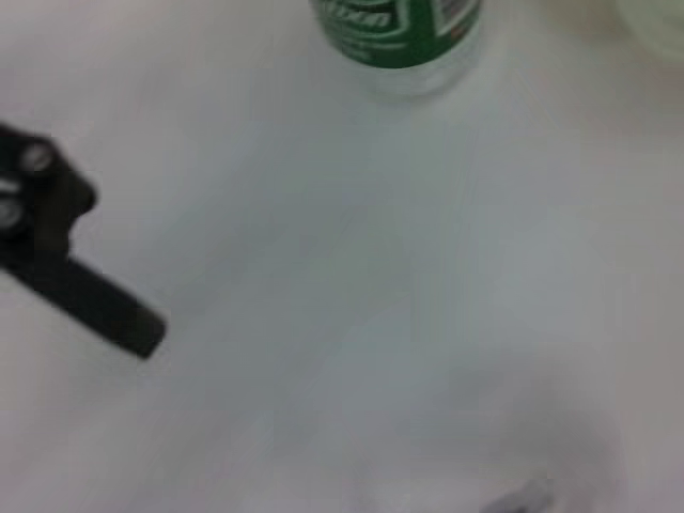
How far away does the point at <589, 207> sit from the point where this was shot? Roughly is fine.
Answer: 23 cm
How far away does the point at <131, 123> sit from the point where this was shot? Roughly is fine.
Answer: 27 cm
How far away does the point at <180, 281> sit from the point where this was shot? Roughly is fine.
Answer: 25 cm
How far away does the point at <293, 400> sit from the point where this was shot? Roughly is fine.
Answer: 23 cm
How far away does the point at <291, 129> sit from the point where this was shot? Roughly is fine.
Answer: 26 cm
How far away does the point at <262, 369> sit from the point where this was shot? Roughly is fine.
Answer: 23 cm
